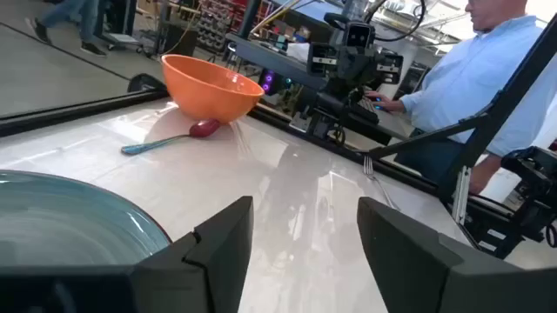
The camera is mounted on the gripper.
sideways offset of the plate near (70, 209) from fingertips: left by 0.193 m
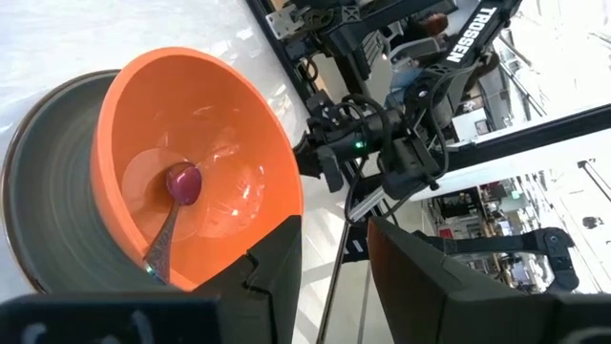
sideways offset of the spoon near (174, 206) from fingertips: left by 0.131 m
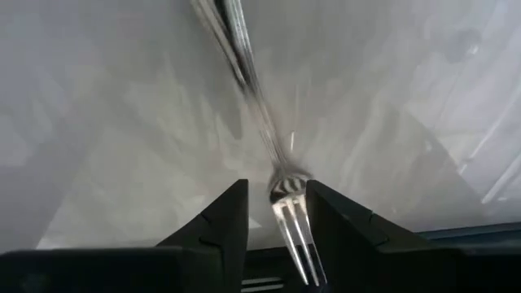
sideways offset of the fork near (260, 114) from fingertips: left by 0.010 m
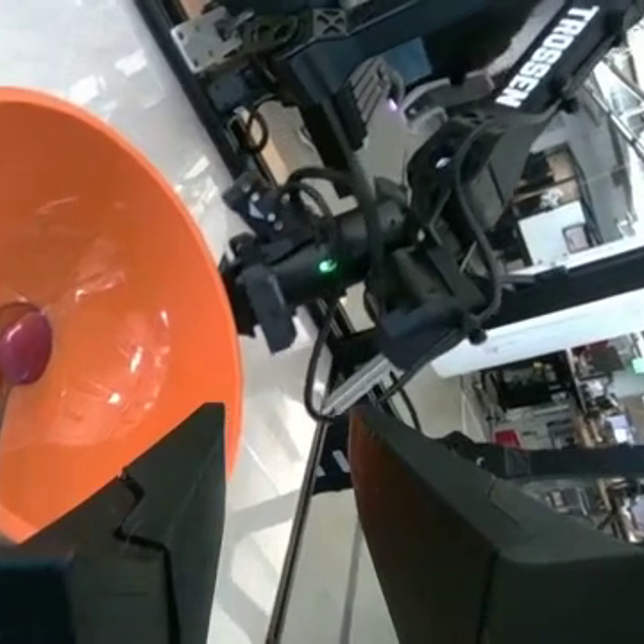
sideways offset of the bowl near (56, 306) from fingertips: left by 0.117 m
